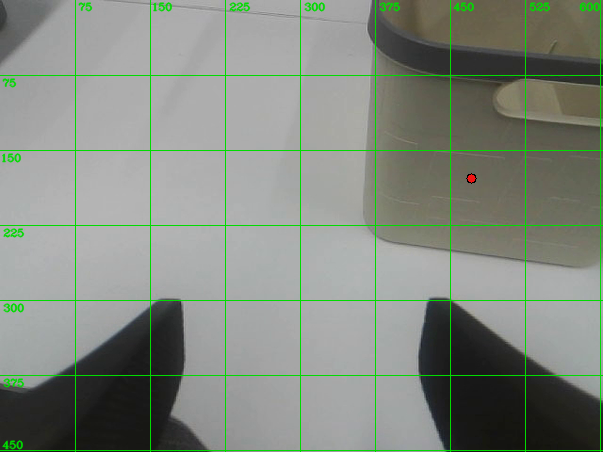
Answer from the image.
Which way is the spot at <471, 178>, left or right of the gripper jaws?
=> Right.
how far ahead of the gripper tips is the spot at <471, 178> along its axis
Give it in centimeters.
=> 22.5 centimetres.
